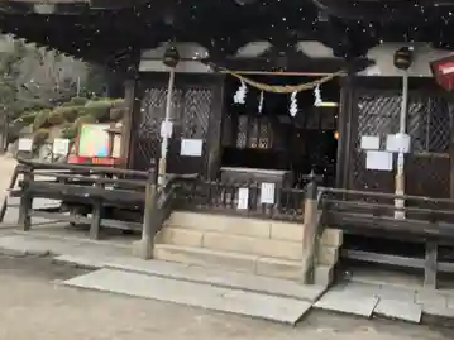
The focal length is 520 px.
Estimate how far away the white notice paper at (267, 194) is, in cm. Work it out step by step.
Opposite edges: (267, 182), (267, 204)
Real span ≈ 37.6 cm
Span in pixels = 204 − 182 = 22 px
Distance = focal length × real span ÷ span in pixels = 520 × 37.6 ÷ 22 = 888.7 cm
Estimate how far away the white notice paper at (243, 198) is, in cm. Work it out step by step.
Opposite edges: (243, 187), (242, 210)
Real span ≈ 39.0 cm
Span in pixels = √((243 − 242)² + (210 − 187)²) = 23 px
Distance = focal length × real span ÷ span in pixels = 520 × 39.0 ÷ 23 = 881.7 cm
